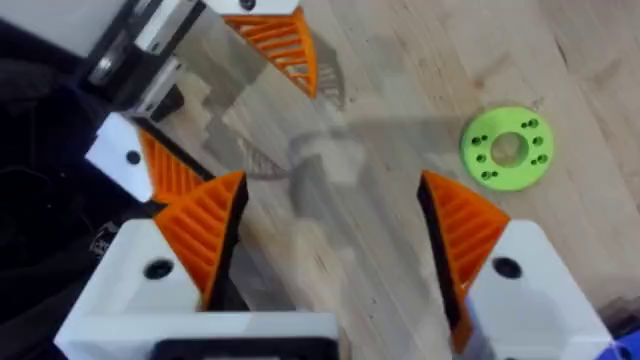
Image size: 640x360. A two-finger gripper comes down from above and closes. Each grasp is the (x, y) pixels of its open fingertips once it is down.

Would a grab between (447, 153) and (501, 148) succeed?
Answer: Yes

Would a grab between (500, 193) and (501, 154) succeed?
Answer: Yes

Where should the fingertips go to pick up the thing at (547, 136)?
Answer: [[487, 195], [502, 149]]

